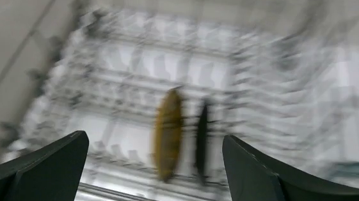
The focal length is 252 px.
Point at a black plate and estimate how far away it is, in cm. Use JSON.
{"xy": [201, 139], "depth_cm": 45.7}
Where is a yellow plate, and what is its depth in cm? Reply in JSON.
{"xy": [167, 133], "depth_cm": 35.4}
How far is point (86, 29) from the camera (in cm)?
58.6
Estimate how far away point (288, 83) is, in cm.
54.1
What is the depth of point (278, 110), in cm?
51.3
